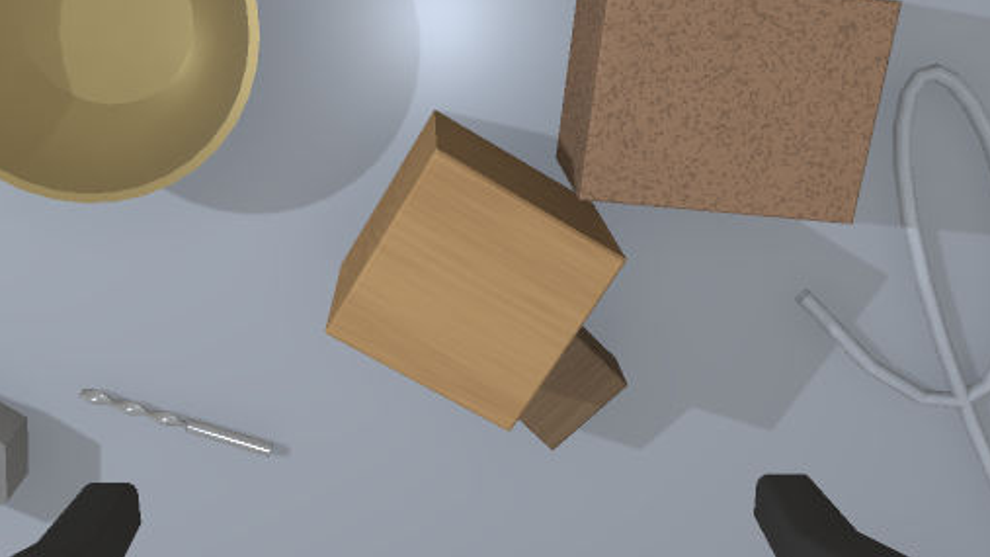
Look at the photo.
> depth of the box at [721, 94]
Measure in centimeters.
27.8
> Compute the lateral displacement of the box at [721, 94] from the center of the fingertips. Measure in centimeters. Positive means right.
7.6
> In gripper terms, how much left/right and up/down until the tool tip points at the bowl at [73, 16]? Measure in centimeters. Count right and up as positive.
[-11.7, 6.7]
> From the wrist cam's point of view, where is the block at [473, 272] relative to the gripper's aim, horizontally and vertically? Measure in centimeters. Positive means right and up.
[0.8, 0.1]
> Report the box at [721, 94]'s offset above or below the gripper's aim line in the end effector's frame. Measure in centimeters. Use signs: + is up.
5.0
